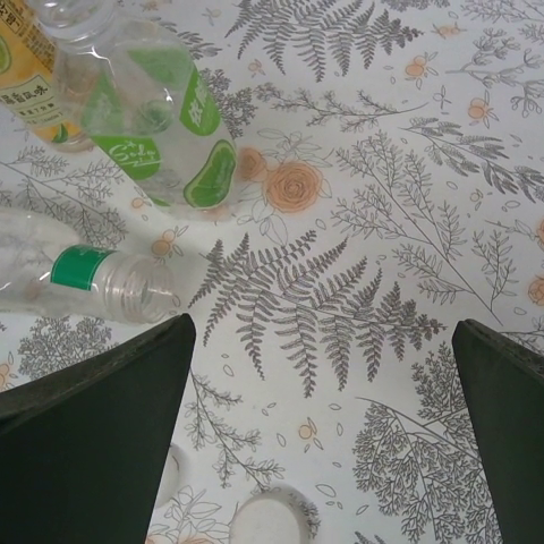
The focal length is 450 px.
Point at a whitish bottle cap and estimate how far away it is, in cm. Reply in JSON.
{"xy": [268, 520], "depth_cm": 22.7}
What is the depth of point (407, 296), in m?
0.271
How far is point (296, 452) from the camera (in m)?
0.247
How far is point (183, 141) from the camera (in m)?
0.228
